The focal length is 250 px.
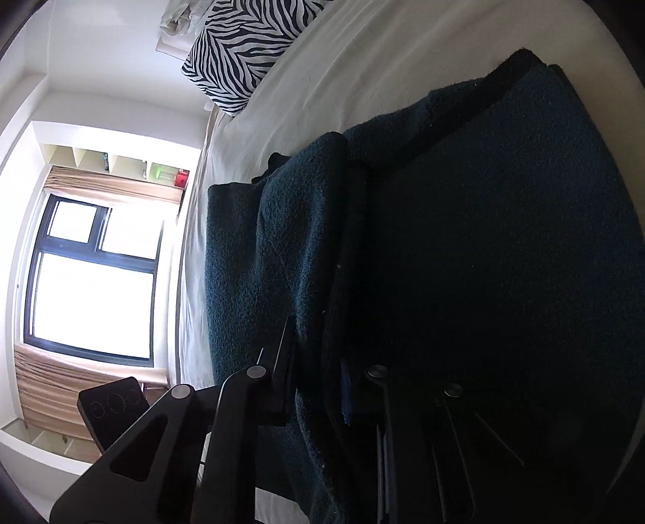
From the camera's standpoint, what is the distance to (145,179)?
80.99 inches

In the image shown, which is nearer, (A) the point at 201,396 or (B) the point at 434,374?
(A) the point at 201,396

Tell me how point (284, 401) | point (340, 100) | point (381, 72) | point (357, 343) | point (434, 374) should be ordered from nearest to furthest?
point (284, 401)
point (434, 374)
point (357, 343)
point (381, 72)
point (340, 100)

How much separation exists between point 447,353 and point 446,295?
0.025m

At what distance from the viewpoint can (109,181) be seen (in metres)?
1.801

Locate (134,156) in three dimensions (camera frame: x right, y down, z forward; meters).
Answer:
(-1.615, -0.905, 1.657)

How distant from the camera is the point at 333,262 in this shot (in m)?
0.112

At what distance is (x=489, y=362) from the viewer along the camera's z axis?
0.072m

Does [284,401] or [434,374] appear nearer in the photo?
[284,401]

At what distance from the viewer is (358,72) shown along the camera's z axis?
6.69 inches

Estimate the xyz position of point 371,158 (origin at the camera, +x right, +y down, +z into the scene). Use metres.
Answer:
(0.032, -0.057, 0.132)

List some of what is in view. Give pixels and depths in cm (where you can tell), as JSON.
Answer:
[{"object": "window", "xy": [93, 282]}, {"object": "garment", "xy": [503, 250], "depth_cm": 7.6}]

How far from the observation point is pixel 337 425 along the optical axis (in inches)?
3.53

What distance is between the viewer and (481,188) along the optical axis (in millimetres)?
86

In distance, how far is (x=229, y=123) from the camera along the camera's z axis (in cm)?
63.3

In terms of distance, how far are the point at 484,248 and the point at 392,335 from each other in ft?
0.193

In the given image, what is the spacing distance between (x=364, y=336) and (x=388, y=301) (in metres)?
0.023

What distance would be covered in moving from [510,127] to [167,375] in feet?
8.208
